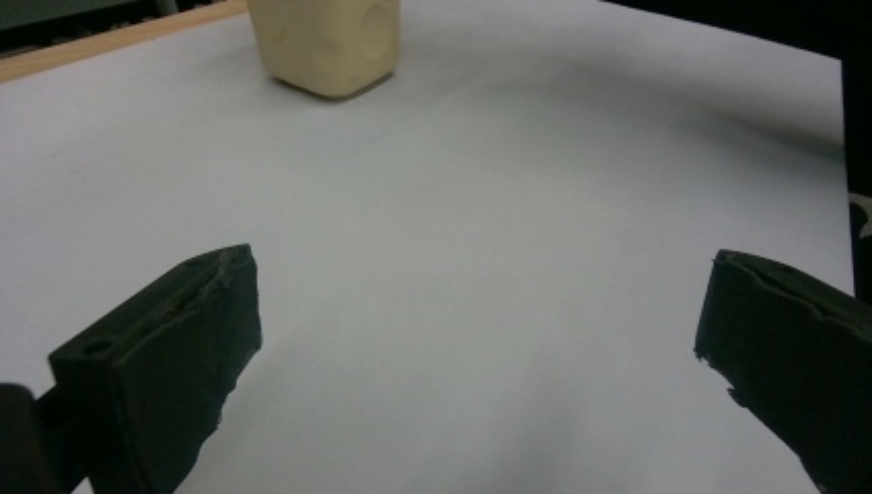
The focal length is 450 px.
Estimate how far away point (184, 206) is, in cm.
22.7
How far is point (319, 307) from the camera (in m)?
0.188
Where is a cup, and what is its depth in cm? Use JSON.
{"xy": [328, 40], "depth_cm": 27.9}
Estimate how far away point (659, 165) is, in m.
0.284
